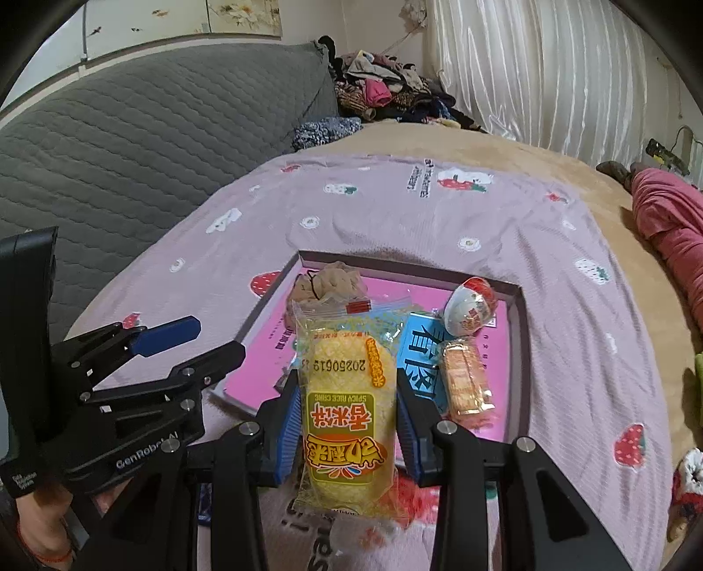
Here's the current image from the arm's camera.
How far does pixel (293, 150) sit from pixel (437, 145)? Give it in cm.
61 centimetres
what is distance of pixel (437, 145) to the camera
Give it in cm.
85 centimetres
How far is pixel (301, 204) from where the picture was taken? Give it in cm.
52 centimetres
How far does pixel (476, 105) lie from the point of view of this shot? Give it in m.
1.53 metres
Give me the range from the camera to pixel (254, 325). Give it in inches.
12 inches
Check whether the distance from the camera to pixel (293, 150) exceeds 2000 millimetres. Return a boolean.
False
